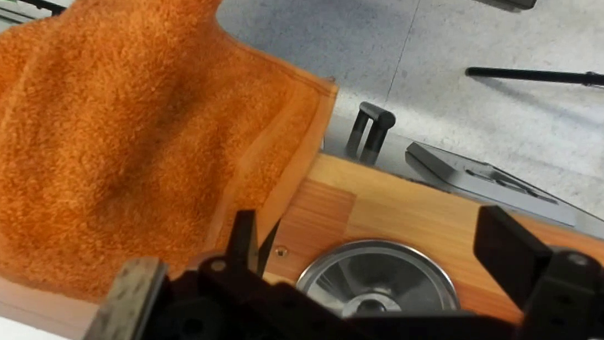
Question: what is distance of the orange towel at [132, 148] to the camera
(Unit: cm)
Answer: 20.9 cm

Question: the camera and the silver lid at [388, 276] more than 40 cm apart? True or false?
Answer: false

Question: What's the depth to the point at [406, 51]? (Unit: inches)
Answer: 29.5 in

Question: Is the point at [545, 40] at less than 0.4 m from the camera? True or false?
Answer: false

